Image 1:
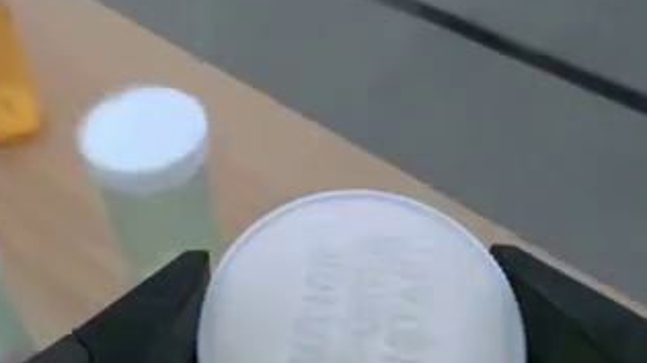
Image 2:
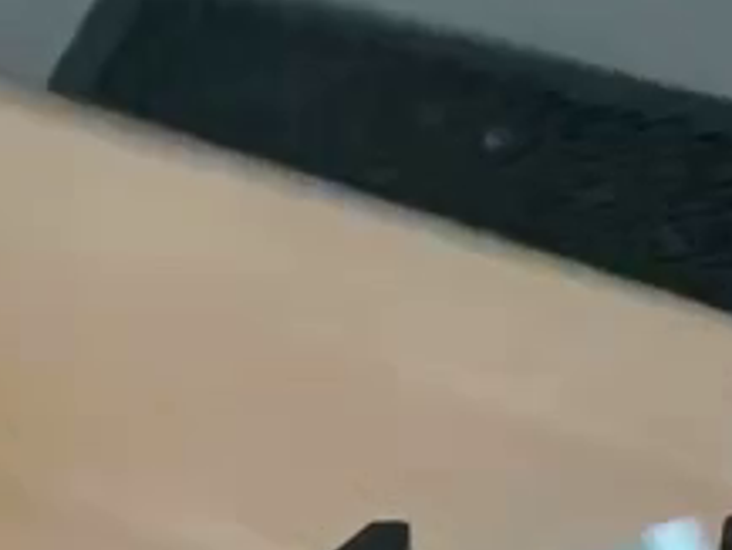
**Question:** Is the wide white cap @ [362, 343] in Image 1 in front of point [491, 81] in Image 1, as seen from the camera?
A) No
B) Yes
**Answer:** B

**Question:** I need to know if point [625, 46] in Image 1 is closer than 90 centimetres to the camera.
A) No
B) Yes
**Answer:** A

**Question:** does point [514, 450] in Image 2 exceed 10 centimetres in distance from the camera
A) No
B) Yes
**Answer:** B

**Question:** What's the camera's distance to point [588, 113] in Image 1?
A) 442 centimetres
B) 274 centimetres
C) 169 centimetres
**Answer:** C

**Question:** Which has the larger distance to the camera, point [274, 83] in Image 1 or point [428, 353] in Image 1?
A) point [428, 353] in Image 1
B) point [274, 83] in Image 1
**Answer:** B

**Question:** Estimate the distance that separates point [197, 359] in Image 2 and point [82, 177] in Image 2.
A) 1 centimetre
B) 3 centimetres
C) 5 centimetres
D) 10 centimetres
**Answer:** C

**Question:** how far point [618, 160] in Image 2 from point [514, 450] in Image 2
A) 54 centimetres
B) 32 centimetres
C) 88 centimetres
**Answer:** A

